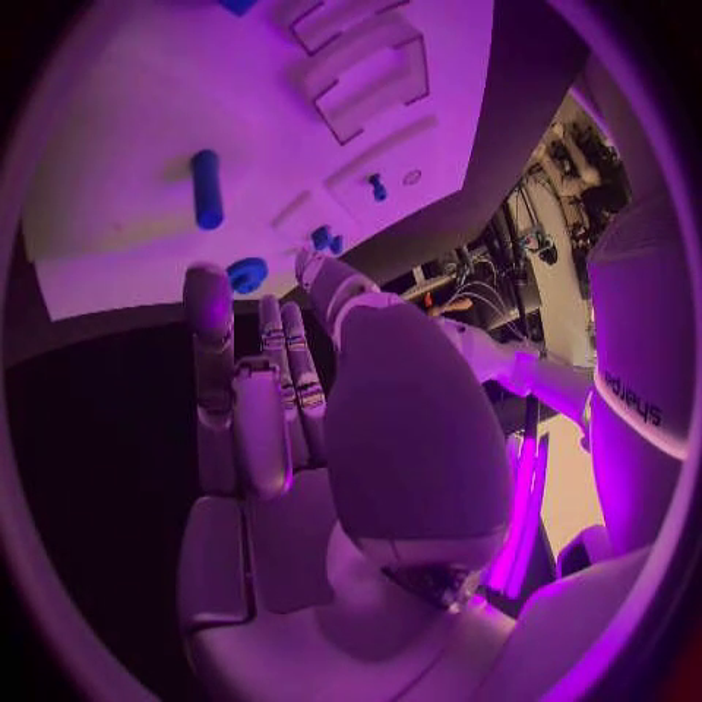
What distance is the surface at x=424, y=158 from the camera at? Give it in cm. Just the number.
16
What distance is the surface at x=398, y=214 from the camera at? Give it in cm. Just the number.
27
What distance is the surface at x=239, y=163 from the camera at? Give it in cm. Just the number.
10
